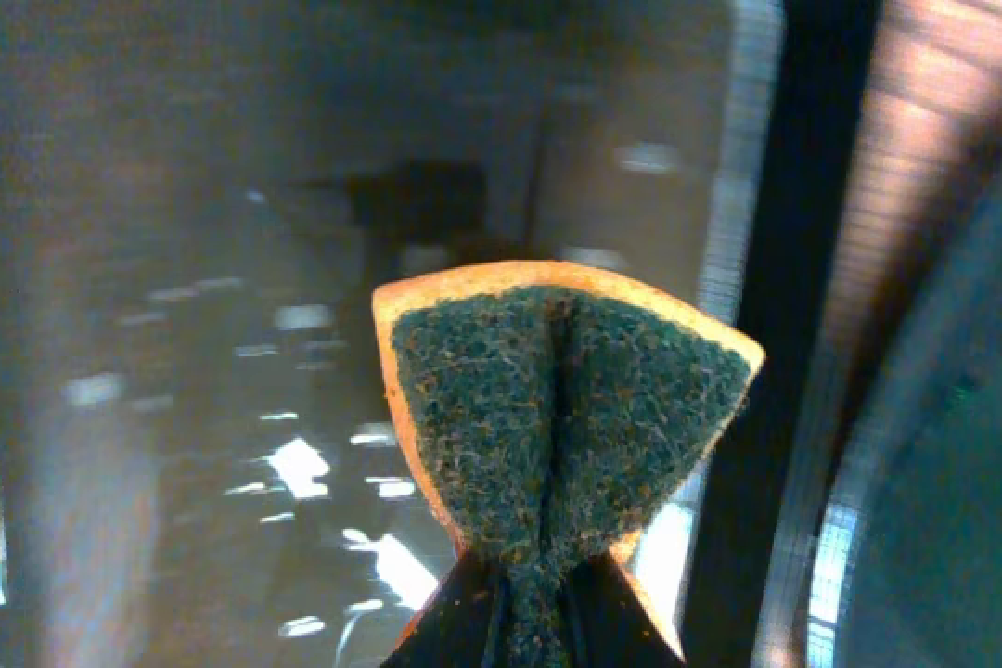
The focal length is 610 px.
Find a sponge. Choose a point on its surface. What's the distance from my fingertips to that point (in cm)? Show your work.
Where the fingertips would meet: at (528, 548), depth ≈ 9.5 cm
Sponge: at (568, 379), depth ≈ 8.4 cm
Ahead = object depth − fingertip depth = 8.4 − 9.5 = -1.1 cm
Right of the fingertips ≈ 0.6 cm
Down from the fingertips ≈ -2.8 cm
Straight-line distance = √(ahead² + right² + down²) = √((-1.1)² + 0.6² + (-2.8)²) = 3.1 cm
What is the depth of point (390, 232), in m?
0.14
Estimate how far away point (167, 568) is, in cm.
14.4
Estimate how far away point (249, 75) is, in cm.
12.5
